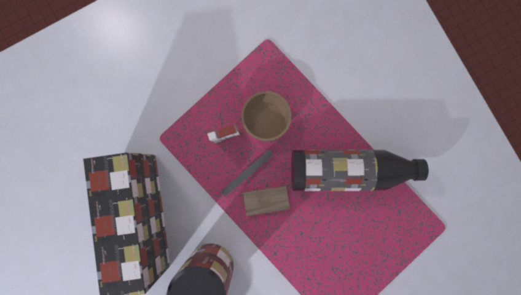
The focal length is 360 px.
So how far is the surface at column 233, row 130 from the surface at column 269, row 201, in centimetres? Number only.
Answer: 12.1
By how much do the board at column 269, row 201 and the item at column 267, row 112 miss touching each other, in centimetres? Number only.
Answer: 6.8
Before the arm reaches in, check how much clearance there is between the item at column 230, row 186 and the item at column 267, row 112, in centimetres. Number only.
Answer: 1.6
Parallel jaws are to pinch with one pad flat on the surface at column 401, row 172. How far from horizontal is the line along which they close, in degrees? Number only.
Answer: 66
